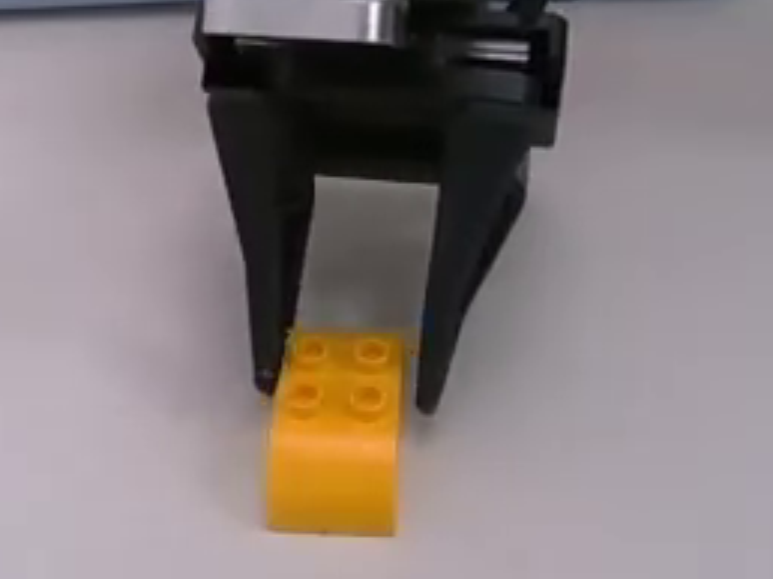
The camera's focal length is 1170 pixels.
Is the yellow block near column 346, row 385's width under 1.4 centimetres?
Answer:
No.
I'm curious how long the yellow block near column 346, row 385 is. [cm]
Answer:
5.1 centimetres.
